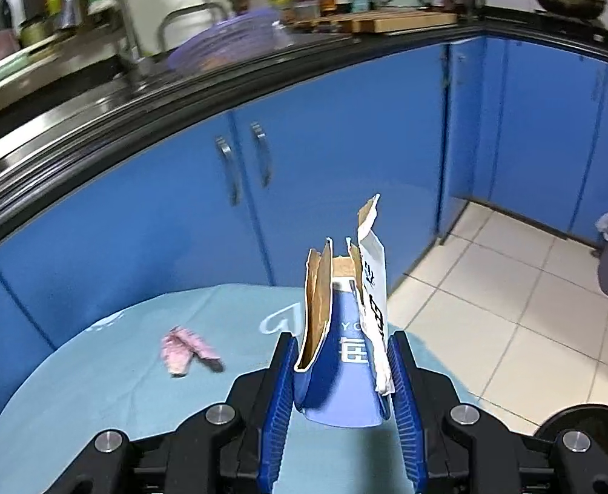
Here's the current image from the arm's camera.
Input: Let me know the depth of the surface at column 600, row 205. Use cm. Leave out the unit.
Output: 107.5
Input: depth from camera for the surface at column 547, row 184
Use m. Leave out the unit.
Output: 1.213
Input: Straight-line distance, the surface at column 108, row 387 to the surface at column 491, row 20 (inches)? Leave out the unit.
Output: 76.7
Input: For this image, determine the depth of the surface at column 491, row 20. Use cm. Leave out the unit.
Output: 138.4
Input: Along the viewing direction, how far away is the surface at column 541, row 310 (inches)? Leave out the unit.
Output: 40.4
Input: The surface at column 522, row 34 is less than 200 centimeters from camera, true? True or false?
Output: True.
